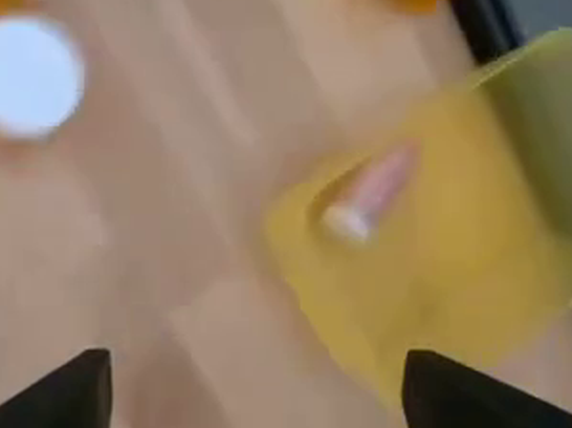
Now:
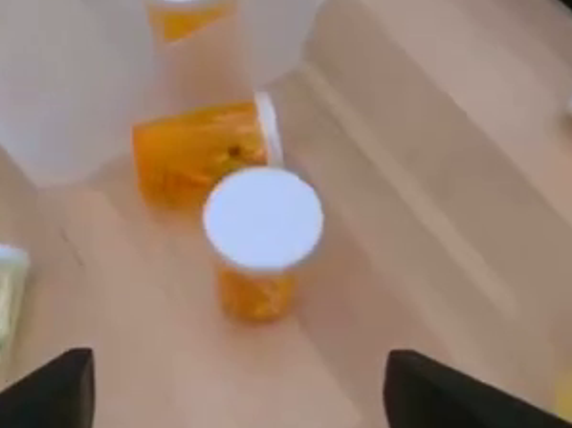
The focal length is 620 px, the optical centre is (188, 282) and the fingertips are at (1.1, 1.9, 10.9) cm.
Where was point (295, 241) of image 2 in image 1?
[56, 106]
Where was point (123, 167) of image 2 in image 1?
out of view
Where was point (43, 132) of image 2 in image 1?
out of view
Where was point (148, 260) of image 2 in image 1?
out of view
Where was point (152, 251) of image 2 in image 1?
out of view
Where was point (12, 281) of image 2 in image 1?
out of view
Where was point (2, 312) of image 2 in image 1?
out of view
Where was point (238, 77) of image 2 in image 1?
out of view
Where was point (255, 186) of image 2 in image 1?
[16, 41]
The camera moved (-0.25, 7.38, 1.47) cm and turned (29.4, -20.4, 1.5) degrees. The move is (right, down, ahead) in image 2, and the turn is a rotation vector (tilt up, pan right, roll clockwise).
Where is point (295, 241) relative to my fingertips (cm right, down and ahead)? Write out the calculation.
In image 1: (56, 106)
Lens distortion: small
With the camera's turn undone = (56, 106) rotated by (-29.4, 20.4, -1.5) degrees = (284, 436)
Parallax in y = 436 - 241 = 195 px
Pixels from centre = 436 - 282 = 154 px
Depth = (focal length * move down - pixels from centre * move ahead) / parallax = (620 * 7.38 - 154 * 1.47) / 195 = (4575.6 - 226.38) / 195 = 4349.22 / 195 = 22.3 cm
Right of the camera = (x - centre x) * depth / focal length = (295 - 188) * 22.3 / 620 = 3.8 cm
Down from the camera = (y - centre y) * depth / focal length = (241 - 282) * 22.3 / 620 = -1.5 cm
Offset = (right, down, depth) - fingertips = (3.8, -1.5, 22.3) - (1.1, 1.9, 10.9) = (2.7, -3.4, 11.4) cm
Would closing now pinch that exact spot? no
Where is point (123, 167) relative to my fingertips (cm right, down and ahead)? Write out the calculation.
In image 1: out of view, so can't triangulate
Estimated depth ≈ 32.1 cm
Right of the camera = (x - centre x) * depth / focal length = (123 - 188) * 32.1 / 620 = -3.4 cm
Down from the camera = (y - centre y) * depth / focal length = (167 - 282) * 32.1 / 620 = -6.0 cm
Offset = (right, down, depth) - fingertips = (-3.4, -6.0, 32.1) - (1.1, 1.9, 10.9) = (-4.5, -7.9, 21.2) cm
Would closing now pinch that exact spot? no
